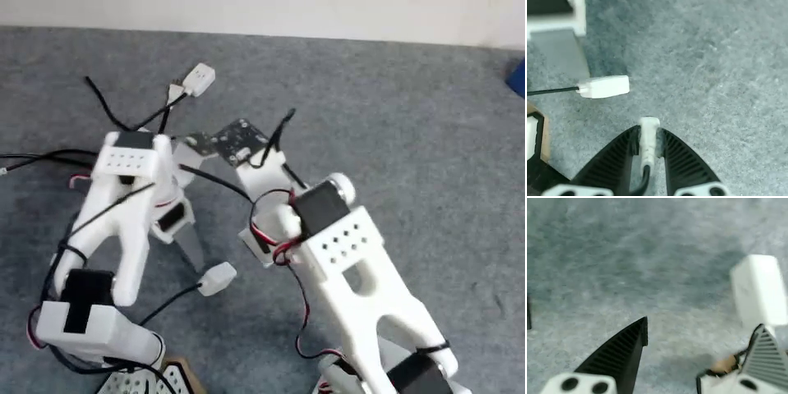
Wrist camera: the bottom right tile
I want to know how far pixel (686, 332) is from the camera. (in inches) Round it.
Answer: About 7 inches
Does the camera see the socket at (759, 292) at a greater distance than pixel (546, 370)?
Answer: Nope
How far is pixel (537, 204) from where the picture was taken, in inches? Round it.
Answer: About 4 inches
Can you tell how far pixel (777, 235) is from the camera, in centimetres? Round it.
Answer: About 14 centimetres
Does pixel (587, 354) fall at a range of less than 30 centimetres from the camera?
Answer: Yep
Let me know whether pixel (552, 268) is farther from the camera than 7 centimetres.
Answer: Yep
